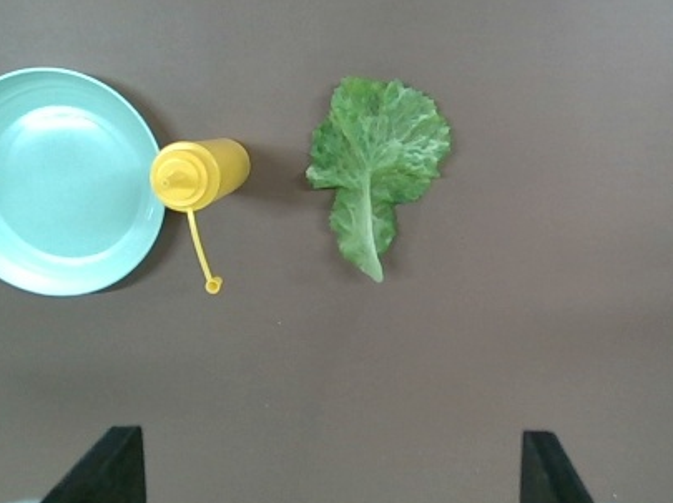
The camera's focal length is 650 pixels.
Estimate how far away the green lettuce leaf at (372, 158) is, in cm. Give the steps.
Real size ≈ 14.3 cm
Opposite edges: (335, 234), (409, 87)
Size in pixels = √((409 - 335)² + (234 - 87)²) = 165 px
Depth = focal length × real size / size in pixels = 650 × 14.3 / 165 = 56.3 cm
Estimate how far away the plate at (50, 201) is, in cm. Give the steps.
Real size ≈ 19.8 cm
Opposite edges: (51, 68), (51, 294)
Size in pixels = 294 - 68 = 226 px
Depth = focal length × real size / size in pixels = 650 × 19.8 / 226 = 56.9 cm
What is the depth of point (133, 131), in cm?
55.6
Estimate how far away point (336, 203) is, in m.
0.566
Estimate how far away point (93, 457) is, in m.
0.132
